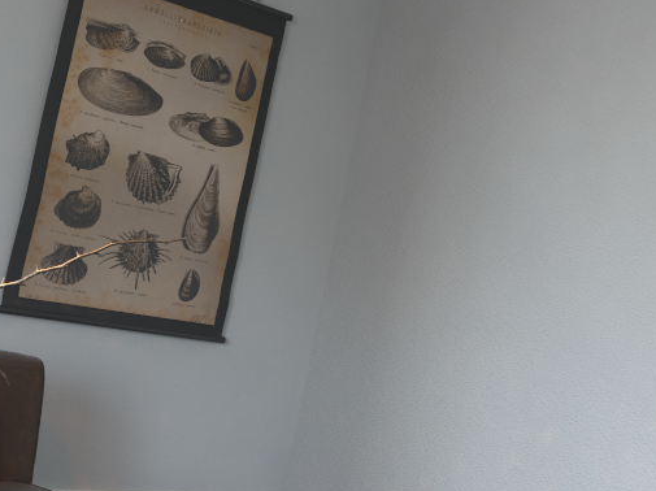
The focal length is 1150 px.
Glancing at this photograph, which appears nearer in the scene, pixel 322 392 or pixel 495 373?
pixel 495 373

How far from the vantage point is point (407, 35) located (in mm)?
4010

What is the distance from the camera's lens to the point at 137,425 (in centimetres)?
378

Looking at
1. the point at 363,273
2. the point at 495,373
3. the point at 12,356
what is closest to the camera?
the point at 12,356

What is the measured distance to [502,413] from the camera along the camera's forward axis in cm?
334

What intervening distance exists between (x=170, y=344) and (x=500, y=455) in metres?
1.16

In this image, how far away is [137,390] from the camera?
3764 mm

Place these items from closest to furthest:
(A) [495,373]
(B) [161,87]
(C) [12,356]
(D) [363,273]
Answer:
1. (C) [12,356]
2. (A) [495,373]
3. (B) [161,87]
4. (D) [363,273]

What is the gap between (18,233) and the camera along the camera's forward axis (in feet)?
11.3

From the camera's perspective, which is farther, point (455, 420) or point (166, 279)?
point (166, 279)

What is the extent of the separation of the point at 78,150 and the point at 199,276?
1.93 feet

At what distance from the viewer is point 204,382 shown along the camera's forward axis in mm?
3904

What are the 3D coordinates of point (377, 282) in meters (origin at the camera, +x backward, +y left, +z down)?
(-3.91, -0.17, 0.13)

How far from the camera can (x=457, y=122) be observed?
3.72 m

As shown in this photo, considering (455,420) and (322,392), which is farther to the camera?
(322,392)

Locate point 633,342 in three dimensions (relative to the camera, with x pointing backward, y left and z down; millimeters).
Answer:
(-3005, -804, 255)

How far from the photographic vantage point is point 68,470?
12.0 ft

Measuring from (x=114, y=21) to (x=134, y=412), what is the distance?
1244mm

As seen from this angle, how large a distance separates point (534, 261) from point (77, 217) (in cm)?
139

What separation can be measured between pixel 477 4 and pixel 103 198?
1353mm

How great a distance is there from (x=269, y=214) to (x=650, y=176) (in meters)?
1.42

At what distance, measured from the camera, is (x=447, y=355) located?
3.57m

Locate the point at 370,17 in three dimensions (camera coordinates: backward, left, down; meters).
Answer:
(-4.15, -0.16, -0.83)
